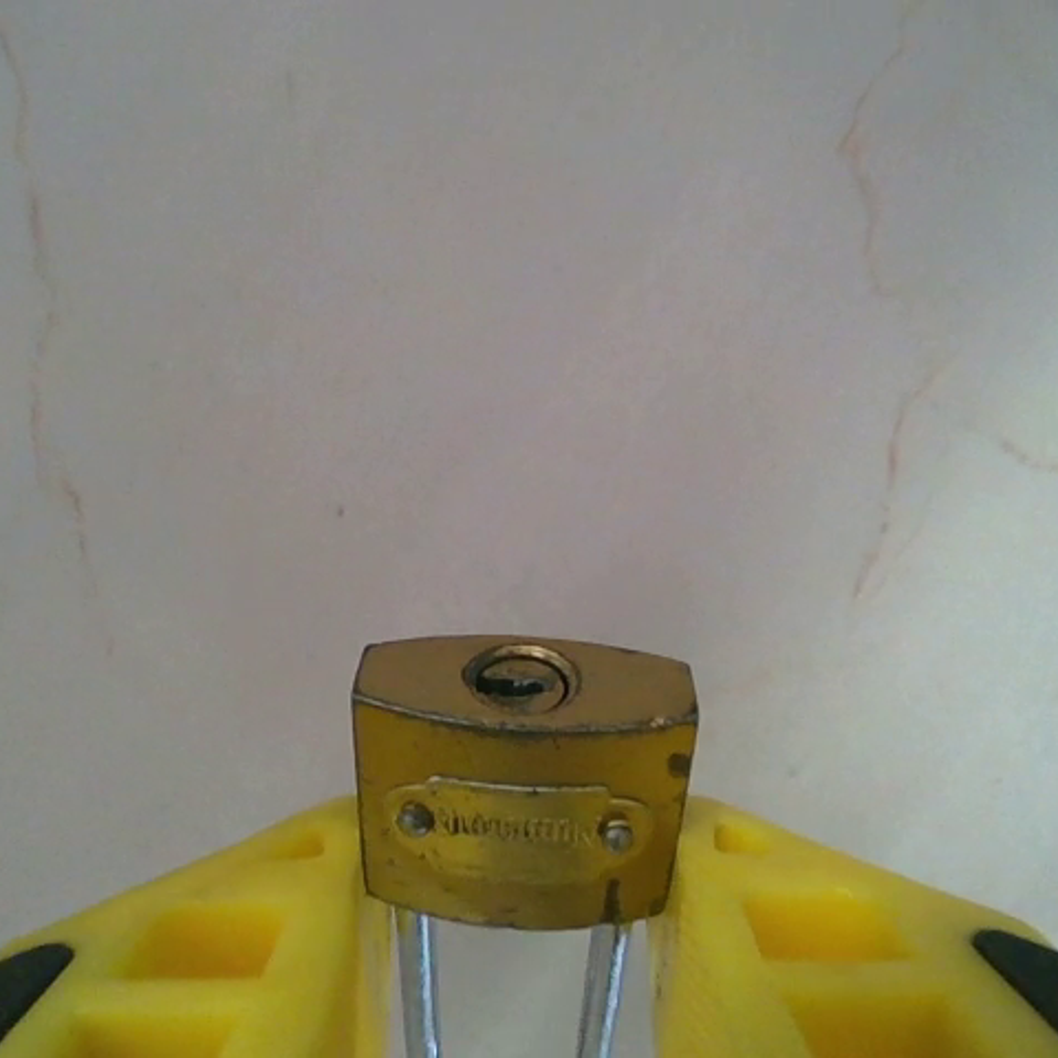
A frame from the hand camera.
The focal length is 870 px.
open gripper how much for the small brass padlock at pixel 521,761? Use centimetres. Number only. 2.8
